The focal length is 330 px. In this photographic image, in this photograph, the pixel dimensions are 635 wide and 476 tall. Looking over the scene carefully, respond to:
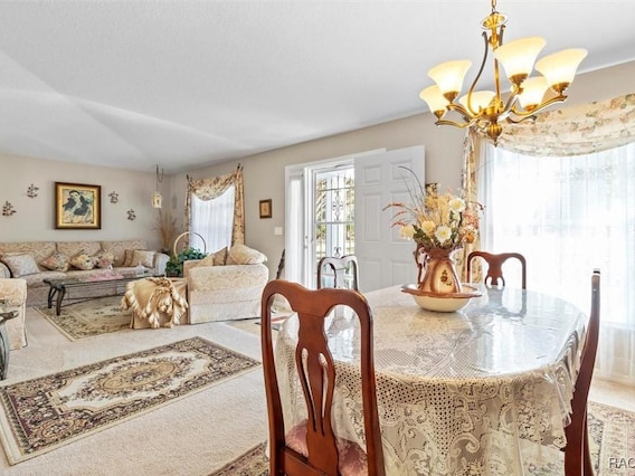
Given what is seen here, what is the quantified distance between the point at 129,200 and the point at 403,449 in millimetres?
7213

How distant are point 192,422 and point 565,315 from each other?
2.07m

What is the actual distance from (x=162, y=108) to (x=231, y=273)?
1992 mm

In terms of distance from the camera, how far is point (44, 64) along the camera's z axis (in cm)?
282

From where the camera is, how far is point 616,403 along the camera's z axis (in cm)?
209

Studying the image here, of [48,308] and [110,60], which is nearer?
[110,60]

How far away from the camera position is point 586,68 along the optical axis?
96.9 inches

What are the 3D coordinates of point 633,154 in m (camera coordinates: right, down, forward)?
(2.30, -0.61, 2.29)

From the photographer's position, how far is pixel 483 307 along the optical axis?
1649mm

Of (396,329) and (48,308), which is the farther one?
(48,308)

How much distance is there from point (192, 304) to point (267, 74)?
2664mm

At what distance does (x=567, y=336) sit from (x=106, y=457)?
216cm

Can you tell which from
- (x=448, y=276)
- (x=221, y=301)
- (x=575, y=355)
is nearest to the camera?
(x=575, y=355)

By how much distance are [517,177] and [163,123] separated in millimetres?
3941

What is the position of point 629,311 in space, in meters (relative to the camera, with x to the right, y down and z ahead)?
(2.32, 0.54, 2.34)

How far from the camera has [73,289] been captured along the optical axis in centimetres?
476

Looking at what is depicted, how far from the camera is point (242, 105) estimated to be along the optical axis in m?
3.45

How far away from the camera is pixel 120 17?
83.5 inches

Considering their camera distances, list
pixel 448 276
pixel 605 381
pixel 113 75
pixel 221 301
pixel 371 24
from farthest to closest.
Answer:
1. pixel 221 301
2. pixel 113 75
3. pixel 605 381
4. pixel 371 24
5. pixel 448 276

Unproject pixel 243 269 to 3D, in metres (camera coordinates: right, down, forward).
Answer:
(-0.94, 0.41, 4.25)

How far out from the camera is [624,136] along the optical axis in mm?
2246

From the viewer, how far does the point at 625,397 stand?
2.17 m

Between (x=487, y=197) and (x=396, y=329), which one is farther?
(x=487, y=197)
